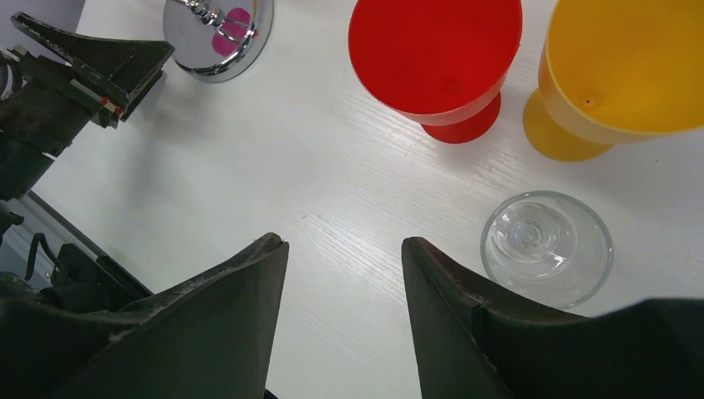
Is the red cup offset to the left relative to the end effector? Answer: no
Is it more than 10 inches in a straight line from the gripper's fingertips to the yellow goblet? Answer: no
